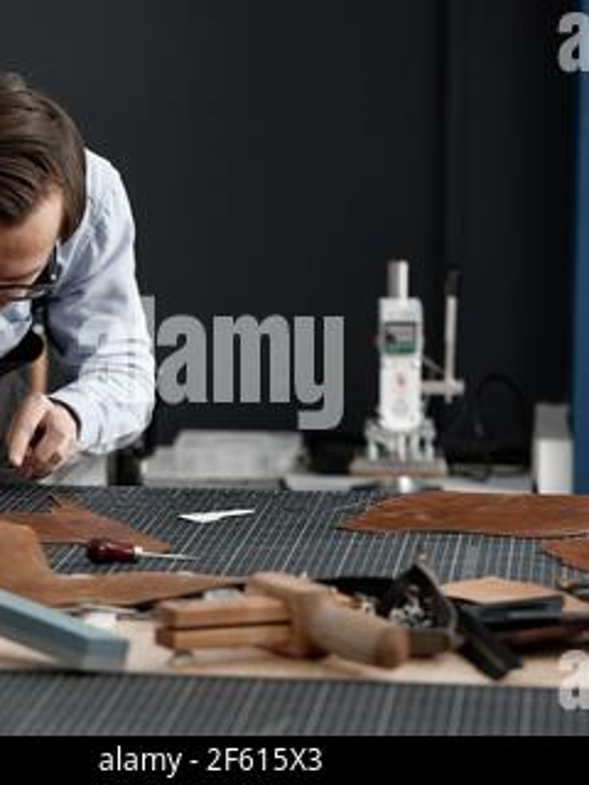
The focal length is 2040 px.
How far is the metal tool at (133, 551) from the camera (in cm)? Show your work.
Edges: (87, 556), (192, 556)
Real size across the view ≈ 14.2 cm
Apparent size = 192 - 87 = 105 px
Distance = focal length × real size / apparent size = 2040 × 14.2 / 105 = 275.9 cm
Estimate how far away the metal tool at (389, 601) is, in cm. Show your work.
Edges: (343, 575), (437, 655)
Real size across the view ≈ 14.0 cm
Apparent size = √((437 - 343)² + (655 - 575)²) = 123 px
Distance = focal length × real size / apparent size = 2040 × 14.0 / 123 = 232.2 cm
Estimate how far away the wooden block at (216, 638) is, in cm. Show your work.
Edges: (157, 641), (293, 636)
Real size across the view ≈ 14.8 cm
Apparent size = √((293 - 157)² + (641 - 636)²) = 136 px
Distance = focal length × real size / apparent size = 2040 × 14.8 / 136 = 222.0 cm
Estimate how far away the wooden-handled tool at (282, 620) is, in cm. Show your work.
Edges: (156, 613), (406, 632)
Real size across the view ≈ 27.1 cm
Apparent size = √((406 - 156)² + (632 - 613)²) = 251 px
Distance = focal length × real size / apparent size = 2040 × 27.1 / 251 = 220.3 cm
